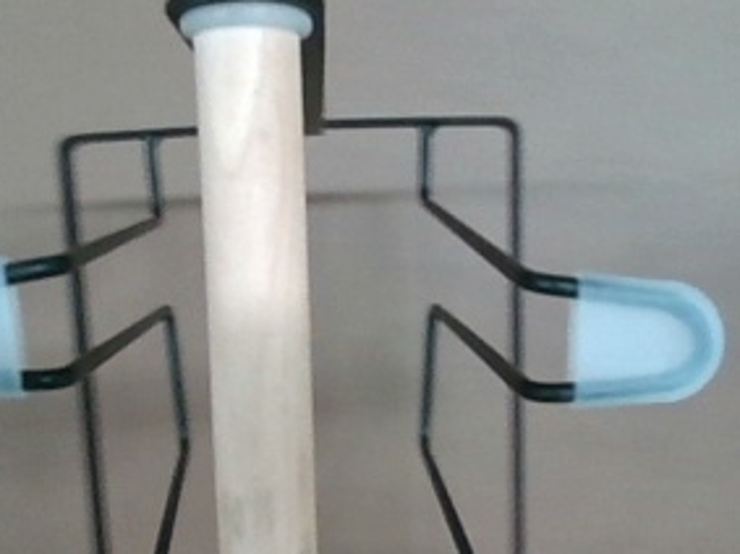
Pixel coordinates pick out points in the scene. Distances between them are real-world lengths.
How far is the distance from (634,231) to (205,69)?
31.0 cm

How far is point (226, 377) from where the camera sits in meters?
0.139

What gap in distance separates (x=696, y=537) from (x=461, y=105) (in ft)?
0.678

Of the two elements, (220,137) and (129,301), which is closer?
(220,137)

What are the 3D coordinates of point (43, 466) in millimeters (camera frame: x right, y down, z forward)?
(-134, 77, 404)

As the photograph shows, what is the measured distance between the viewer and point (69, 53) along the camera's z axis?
1.316 ft

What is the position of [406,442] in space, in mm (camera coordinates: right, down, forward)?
(15, 69, 416)

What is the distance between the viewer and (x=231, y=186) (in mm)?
138

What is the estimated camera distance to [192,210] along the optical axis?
406 mm

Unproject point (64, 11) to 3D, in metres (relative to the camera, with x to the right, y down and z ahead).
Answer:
(-0.117, -0.100, 0.401)

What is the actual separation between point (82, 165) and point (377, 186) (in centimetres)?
11.6

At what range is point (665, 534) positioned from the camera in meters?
0.426

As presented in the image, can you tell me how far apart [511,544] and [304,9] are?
326mm

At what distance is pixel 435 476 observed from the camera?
1.354 ft

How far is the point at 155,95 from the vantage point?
0.404 metres

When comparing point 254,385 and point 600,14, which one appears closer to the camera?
point 254,385

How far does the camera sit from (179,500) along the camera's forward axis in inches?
16.11

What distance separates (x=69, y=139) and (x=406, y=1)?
0.141 meters

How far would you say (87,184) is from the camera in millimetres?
403

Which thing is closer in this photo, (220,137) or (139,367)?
(220,137)

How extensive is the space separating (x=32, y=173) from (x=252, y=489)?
0.296 m
